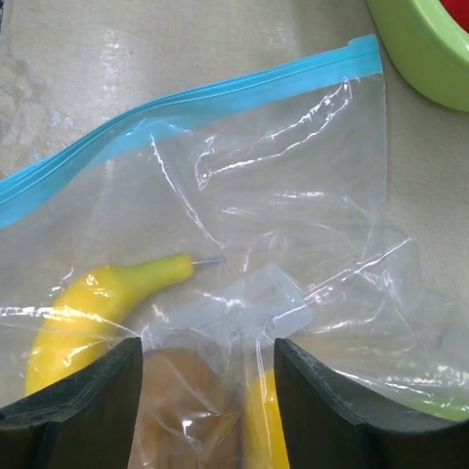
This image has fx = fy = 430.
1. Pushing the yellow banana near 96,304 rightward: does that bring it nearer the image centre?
Yes.
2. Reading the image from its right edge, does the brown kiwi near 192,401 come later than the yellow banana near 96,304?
No.
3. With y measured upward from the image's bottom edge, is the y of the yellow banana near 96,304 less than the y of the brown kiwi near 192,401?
No.
